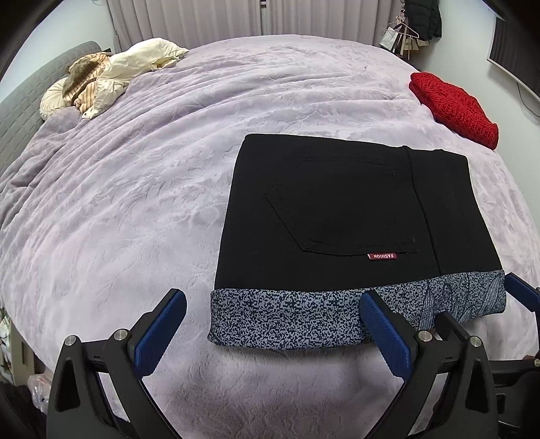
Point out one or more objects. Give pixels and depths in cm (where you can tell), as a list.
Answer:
- black pants (341, 209): 15.5 cm
- folded red knit sweater (452, 108)
- lilac bedspread (135, 203): 23.6 cm
- blue-grey patterned band (290, 321)

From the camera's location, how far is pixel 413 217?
149 millimetres

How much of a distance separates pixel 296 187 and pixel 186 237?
0.119 metres

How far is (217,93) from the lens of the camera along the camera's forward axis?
36.7cm

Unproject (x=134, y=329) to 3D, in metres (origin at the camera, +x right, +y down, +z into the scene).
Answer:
(-0.059, 0.043, 0.069)

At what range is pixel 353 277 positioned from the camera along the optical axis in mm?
128

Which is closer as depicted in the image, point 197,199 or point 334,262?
point 334,262

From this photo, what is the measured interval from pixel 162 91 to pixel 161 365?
661mm

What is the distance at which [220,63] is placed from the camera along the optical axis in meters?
0.551

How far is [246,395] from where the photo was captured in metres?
0.122

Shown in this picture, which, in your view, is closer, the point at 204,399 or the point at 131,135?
the point at 204,399

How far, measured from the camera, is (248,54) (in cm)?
61.5

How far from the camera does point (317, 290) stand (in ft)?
0.411

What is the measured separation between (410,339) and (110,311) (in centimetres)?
24.7

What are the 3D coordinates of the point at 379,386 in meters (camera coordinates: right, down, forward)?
(0.086, 0.124, 0.117)

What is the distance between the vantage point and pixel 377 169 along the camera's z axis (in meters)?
0.175

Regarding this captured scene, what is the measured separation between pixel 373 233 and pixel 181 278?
167 millimetres

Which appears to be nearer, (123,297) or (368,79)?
(123,297)
